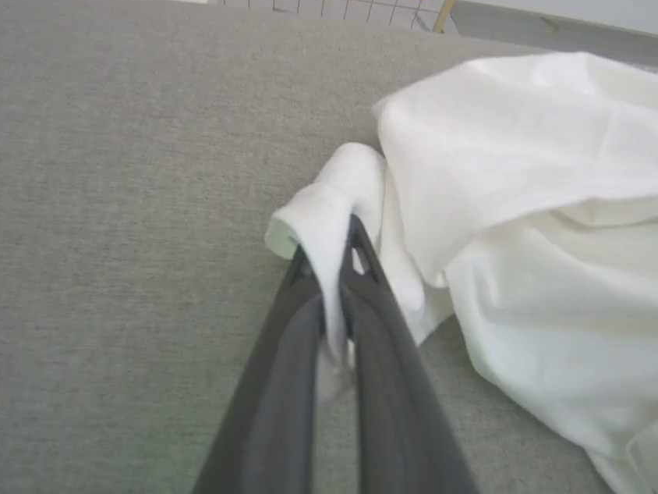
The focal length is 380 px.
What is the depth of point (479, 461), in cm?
13.5
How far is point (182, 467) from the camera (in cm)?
12.1
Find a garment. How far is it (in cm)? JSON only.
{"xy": [589, 198], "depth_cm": 11.9}
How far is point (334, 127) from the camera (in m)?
0.218
